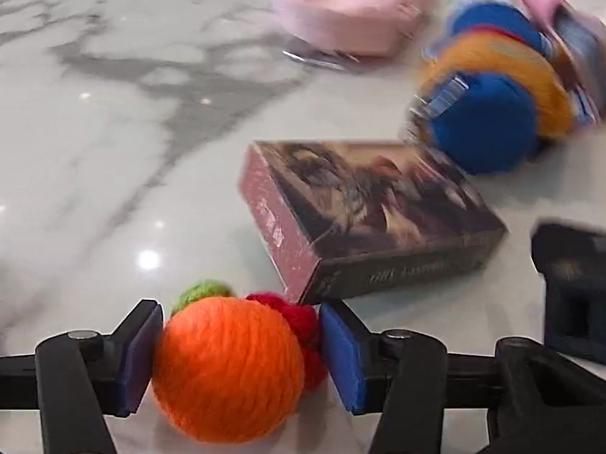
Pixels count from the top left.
For my lab report, what is the width of the orange yarn ball seen at [228, 376]?
[a] 1.7 centimetres
[b] 5.3 centimetres
[c] 3.7 centimetres
[d] 2.5 centimetres
Answer: [c]
For the big table seen at [11, 78] and the dark box seen at [367, 218], whose distance to the camera is larger?
[a] the dark box
[b] the big table
Answer: [b]
